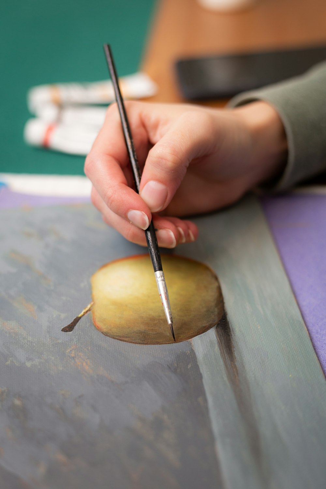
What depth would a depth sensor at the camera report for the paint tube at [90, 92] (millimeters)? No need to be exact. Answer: Around 492 millimetres.
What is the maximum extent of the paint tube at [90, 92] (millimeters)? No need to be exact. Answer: 103 millimetres or so.
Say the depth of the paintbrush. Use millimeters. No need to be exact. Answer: 339 millimetres.
